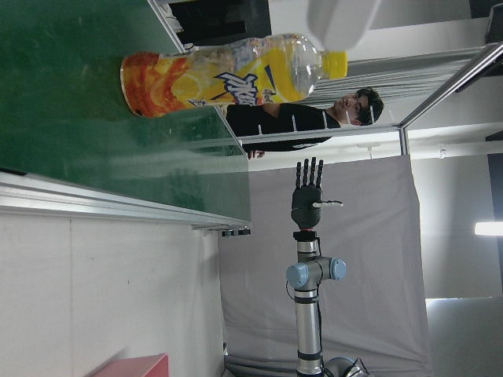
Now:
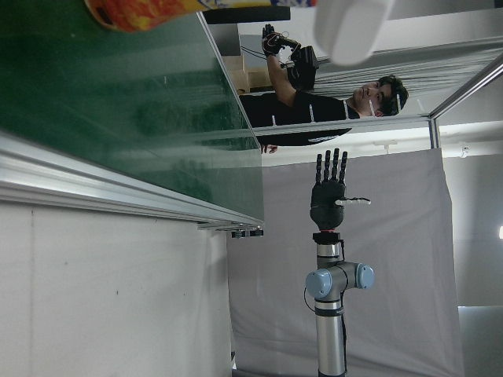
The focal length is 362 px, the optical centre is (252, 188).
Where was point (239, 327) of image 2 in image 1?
[229, 317]
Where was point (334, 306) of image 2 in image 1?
[310, 295]
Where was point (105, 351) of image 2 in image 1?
[121, 328]
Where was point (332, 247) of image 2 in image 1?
[310, 243]
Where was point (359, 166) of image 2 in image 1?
[337, 170]
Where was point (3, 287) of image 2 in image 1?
[54, 275]
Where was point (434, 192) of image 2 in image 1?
[403, 194]
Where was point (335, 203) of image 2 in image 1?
[313, 205]
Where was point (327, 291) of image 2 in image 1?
[304, 282]
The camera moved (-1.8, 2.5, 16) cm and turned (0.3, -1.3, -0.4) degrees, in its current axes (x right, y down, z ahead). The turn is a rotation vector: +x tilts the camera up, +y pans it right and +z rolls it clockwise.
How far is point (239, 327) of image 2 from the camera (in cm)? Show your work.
Match in image 1: (229, 317)
Lens distortion: small
Corrected for the turn = (229, 317) rotated by (-0.3, 1.3, 0.4) degrees = (236, 319)
Disparity in y = 319 - 327 = -8 px, too small to triangulate
Depth ~ 158.0 cm
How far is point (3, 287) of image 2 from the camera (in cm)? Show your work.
Match in image 1: (54, 275)
Lens distortion: small
Corrected for the turn = (54, 275) rotated by (-0.3, 1.3, 0.4) degrees = (64, 275)
Disparity in x = 64 - 3 = 61 px
Pixels from centre = 64 - 252 = -188 px
Depth = (focal length * move right - pixels from centre * move ahead) / disparity = (362 * (-1.8) - (-188) * 16) / 61 = (-651.6 - (-3008)) / 61 = 2356.4 / 61 = 38.6 cm
